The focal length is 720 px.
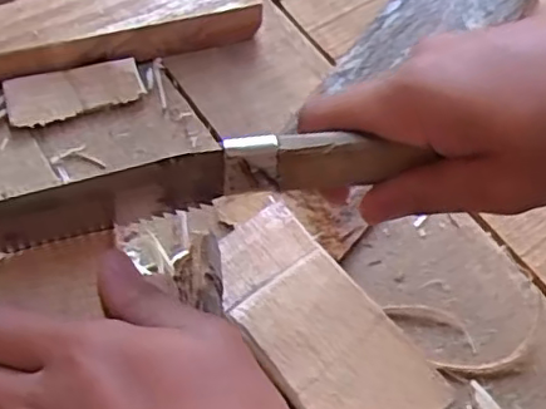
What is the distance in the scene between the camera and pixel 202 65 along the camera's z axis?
44.6cm

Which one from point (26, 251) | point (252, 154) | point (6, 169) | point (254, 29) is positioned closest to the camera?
point (252, 154)

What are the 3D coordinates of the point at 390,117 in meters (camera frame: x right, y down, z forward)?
(0.040, -0.029, 0.245)

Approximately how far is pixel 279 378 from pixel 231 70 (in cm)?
20.0

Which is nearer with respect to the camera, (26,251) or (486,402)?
(26,251)

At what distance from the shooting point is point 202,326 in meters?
0.242

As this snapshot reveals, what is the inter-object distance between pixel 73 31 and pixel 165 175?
20.9 cm

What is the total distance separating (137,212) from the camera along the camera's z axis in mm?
277

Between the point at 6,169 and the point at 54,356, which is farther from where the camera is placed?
the point at 6,169

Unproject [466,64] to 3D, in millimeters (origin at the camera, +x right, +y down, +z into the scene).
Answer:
(62, -45, 234)

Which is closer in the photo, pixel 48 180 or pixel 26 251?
pixel 26 251

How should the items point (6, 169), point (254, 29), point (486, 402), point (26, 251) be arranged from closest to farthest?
point (26, 251)
point (486, 402)
point (6, 169)
point (254, 29)

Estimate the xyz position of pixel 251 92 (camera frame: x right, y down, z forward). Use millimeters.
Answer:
(-13, -68, 436)

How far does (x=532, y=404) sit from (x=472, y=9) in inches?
9.57

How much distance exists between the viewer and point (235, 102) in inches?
17.00

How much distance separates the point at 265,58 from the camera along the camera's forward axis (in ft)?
1.481

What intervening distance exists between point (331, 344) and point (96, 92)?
0.209 m

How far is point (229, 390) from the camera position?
22.1cm

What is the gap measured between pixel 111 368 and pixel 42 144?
22.7 centimetres

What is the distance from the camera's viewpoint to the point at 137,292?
0.256 m

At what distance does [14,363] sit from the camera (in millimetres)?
239

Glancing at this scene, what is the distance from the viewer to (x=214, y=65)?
0.447 m

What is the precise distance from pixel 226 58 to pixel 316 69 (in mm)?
57
